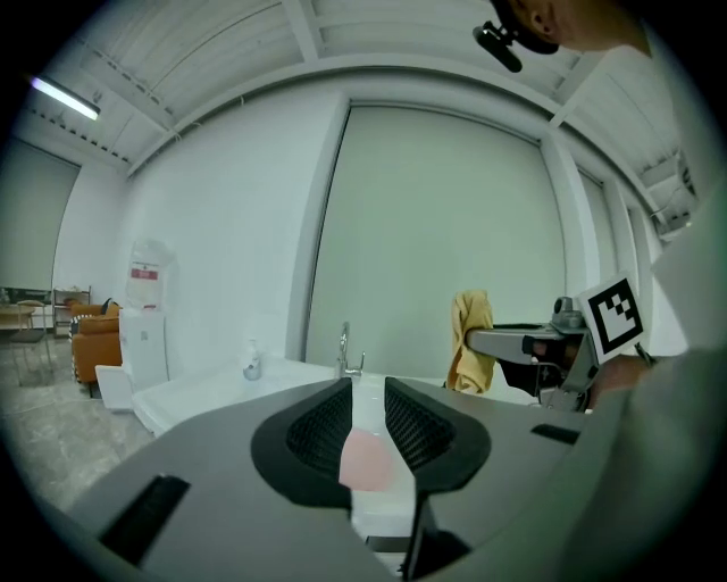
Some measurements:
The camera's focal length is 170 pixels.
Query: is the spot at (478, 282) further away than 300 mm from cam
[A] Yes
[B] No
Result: [A] Yes
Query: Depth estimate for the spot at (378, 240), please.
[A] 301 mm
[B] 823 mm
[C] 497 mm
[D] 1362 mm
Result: [B] 823 mm
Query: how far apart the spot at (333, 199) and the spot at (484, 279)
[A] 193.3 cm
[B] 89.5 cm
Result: [B] 89.5 cm
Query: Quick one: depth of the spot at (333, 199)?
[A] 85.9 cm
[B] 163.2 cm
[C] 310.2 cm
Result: [A] 85.9 cm
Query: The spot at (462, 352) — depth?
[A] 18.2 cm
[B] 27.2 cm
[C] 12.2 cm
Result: [A] 18.2 cm
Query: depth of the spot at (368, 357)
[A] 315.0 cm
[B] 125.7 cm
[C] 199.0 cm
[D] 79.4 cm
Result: [D] 79.4 cm
